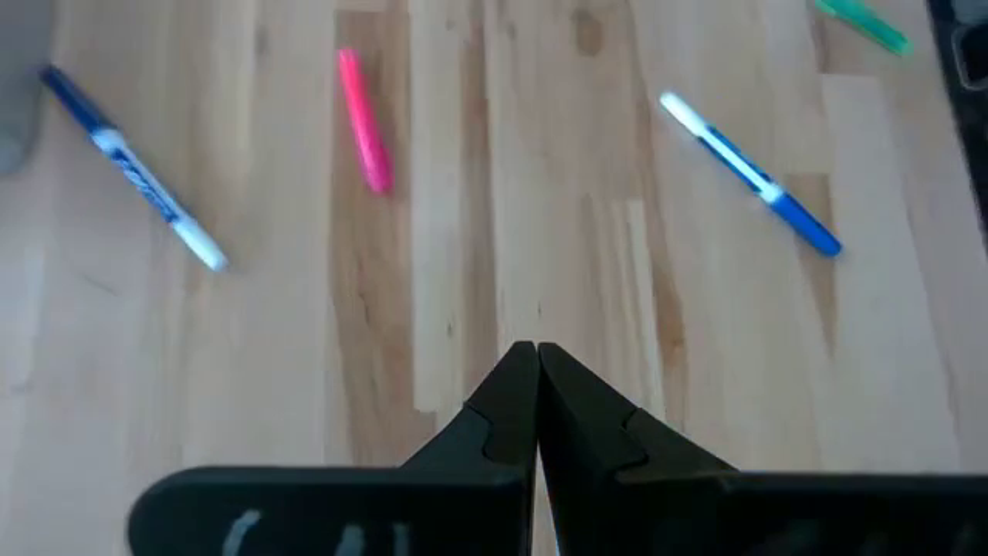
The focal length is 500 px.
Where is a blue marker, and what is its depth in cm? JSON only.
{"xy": [783, 203], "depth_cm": 29.2}
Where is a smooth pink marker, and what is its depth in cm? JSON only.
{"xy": [375, 162], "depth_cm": 26.6}
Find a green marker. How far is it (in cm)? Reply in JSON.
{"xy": [886, 33], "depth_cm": 33.6}
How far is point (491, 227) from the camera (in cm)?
27.5
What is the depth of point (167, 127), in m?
0.263
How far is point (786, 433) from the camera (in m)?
0.273
